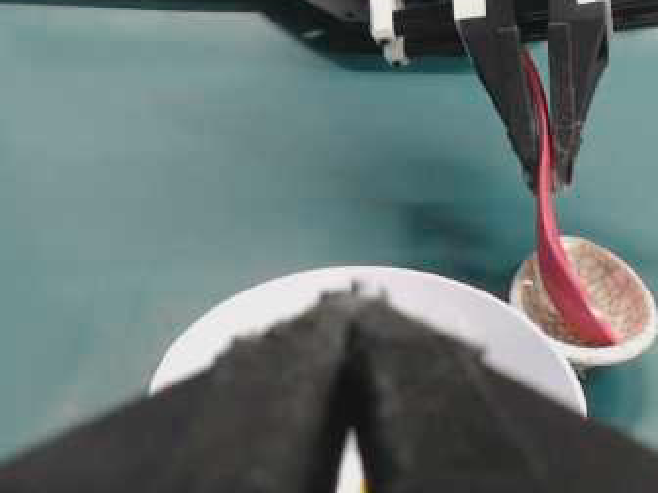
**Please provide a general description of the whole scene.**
A robotic gripper at the upper right holds a red utensil whose lower end rests in a small, pale bowl with a speckled interior. A large white round object lies on a teal surface, partly hidden by the blurred dark jaws of another gripper in the foreground.

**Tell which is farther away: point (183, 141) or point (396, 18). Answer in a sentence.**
Point (183, 141) lies farther out.

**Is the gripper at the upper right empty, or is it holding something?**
It is holding something.

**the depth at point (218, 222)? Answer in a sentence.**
It's about 23.6 in away.

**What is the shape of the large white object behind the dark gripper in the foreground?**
Round.

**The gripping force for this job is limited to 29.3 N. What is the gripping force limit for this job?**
29.3 N.

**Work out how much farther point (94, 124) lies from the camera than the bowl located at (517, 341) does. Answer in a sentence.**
Point (94, 124) sits 7.9 in further back.

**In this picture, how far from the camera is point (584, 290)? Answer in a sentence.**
I'd say 20.1 in.

